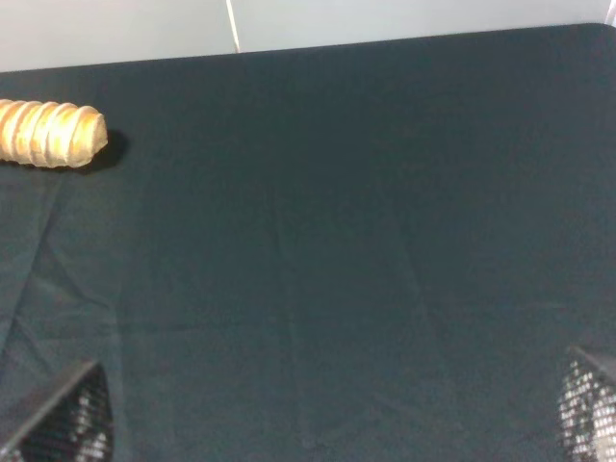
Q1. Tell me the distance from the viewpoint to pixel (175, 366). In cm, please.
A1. It's roughly 39.1 cm from the lens.

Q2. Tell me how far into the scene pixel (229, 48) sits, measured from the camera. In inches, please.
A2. It's 25.7 in away.

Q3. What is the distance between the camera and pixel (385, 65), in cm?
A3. 61.4 cm.

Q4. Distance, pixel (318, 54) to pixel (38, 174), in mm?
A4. My estimate is 312 mm.

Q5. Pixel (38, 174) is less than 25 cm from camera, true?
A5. No

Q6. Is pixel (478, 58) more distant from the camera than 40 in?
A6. No

